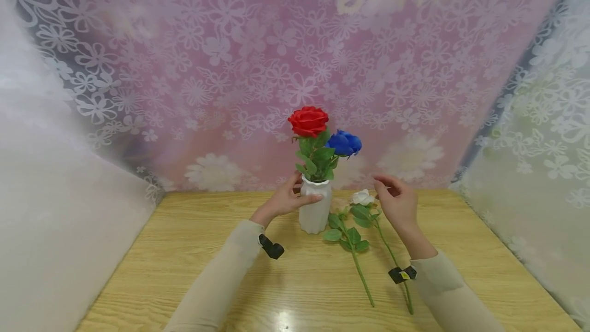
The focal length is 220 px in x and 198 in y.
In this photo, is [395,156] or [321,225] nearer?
[321,225]

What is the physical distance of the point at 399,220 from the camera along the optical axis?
42.3 centimetres

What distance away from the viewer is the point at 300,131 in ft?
1.422

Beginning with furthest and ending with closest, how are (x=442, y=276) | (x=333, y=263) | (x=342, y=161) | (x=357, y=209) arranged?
(x=342, y=161) → (x=357, y=209) → (x=333, y=263) → (x=442, y=276)

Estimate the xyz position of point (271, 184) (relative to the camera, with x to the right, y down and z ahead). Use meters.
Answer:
(-0.059, 0.071, 0.760)

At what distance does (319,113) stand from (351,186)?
0.377 meters

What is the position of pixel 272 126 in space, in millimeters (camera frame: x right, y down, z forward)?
(-45, -115, 582)

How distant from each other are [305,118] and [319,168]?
0.147 metres

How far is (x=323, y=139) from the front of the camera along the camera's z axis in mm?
486

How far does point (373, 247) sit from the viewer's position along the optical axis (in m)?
0.578

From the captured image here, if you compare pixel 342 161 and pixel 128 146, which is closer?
pixel 128 146

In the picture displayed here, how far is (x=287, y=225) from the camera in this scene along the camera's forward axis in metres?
0.624

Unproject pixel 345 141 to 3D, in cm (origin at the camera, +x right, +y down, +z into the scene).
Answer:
(11.7, -5.6, 45.9)

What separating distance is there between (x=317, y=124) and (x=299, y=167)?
12.9 cm

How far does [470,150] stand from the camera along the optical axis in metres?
0.665

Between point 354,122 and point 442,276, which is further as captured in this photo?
point 354,122

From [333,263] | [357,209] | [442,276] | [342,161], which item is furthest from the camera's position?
[342,161]

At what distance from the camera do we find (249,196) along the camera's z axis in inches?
30.00

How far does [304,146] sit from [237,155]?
27.2 cm

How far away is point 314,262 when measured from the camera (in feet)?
1.808

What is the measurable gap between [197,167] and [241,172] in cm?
13.7

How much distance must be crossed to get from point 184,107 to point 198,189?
361mm

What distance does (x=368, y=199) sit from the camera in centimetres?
66.3
